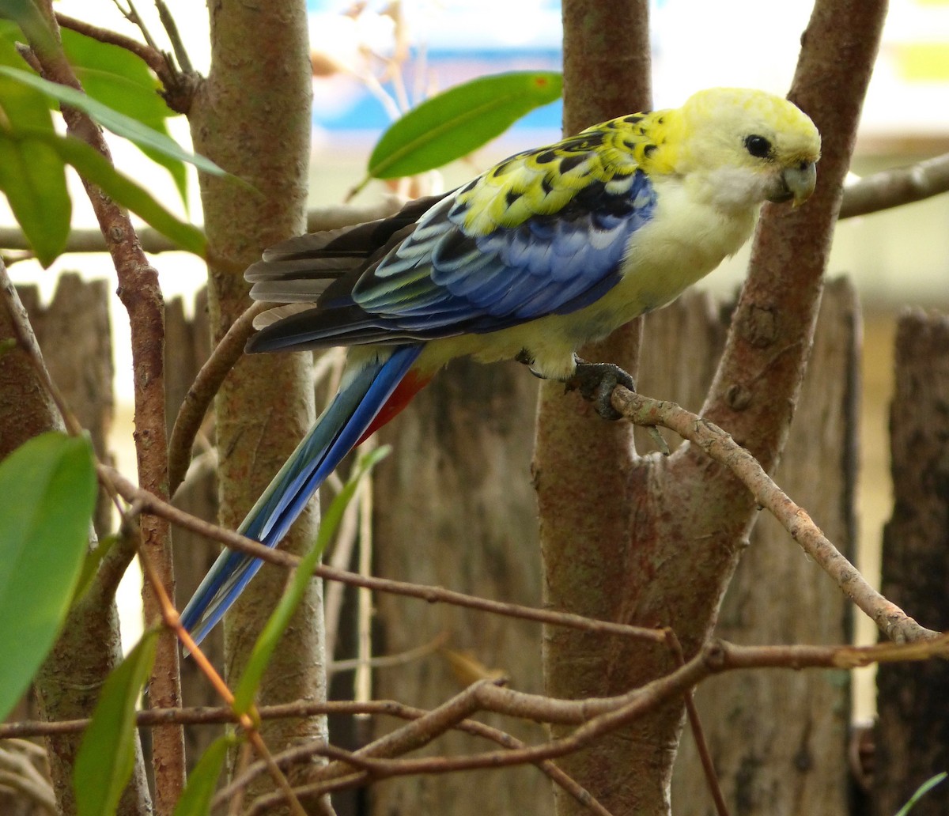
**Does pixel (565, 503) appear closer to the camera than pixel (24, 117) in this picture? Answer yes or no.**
No.

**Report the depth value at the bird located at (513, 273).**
582 millimeters.

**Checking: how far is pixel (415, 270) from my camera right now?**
581 millimeters.

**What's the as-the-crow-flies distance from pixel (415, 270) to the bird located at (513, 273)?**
35 millimeters.

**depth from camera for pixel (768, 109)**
548 millimeters.

